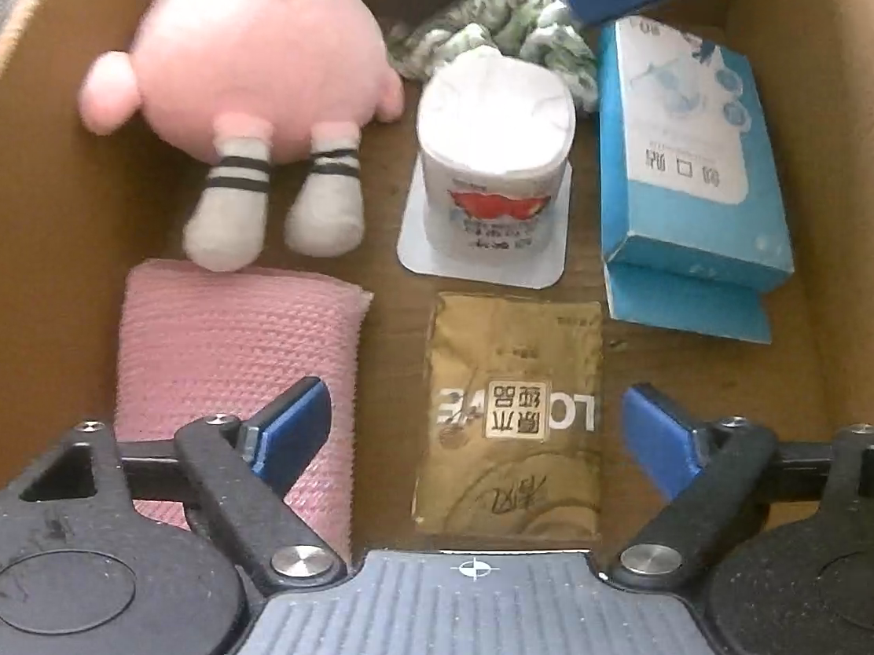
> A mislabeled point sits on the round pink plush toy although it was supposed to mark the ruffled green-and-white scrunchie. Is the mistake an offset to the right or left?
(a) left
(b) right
a
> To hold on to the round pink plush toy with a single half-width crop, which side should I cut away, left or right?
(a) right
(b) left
a
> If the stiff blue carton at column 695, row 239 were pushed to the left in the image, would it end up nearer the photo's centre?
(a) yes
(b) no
a
